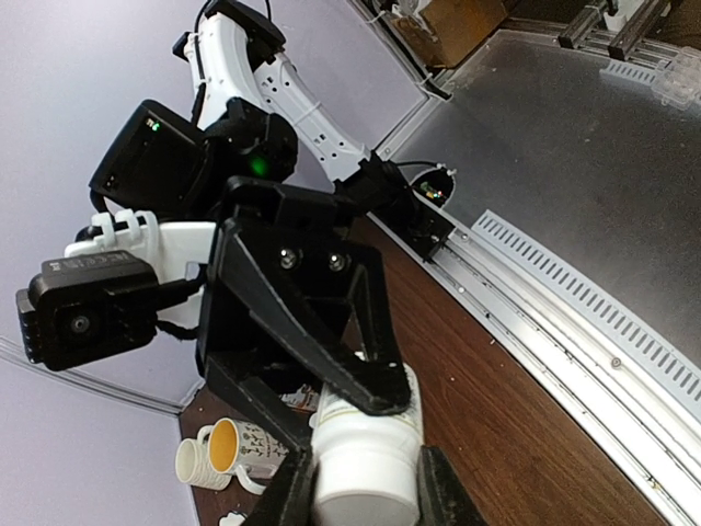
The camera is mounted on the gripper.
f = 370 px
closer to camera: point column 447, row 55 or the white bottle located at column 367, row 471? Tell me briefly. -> It looks like the white bottle located at column 367, row 471 is nearer.
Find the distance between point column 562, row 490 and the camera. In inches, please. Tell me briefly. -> Point column 562, row 490 sits about 11.8 inches away.
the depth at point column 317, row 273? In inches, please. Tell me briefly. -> That's 5.5 inches.
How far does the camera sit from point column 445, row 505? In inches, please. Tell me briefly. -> 2.5 inches, roughly.
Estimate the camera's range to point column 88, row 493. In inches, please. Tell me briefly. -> That's 20.0 inches.
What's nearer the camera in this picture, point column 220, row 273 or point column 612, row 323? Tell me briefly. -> That would be point column 220, row 273.
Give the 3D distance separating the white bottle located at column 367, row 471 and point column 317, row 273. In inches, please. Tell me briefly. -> Best guess: 3.1 inches.
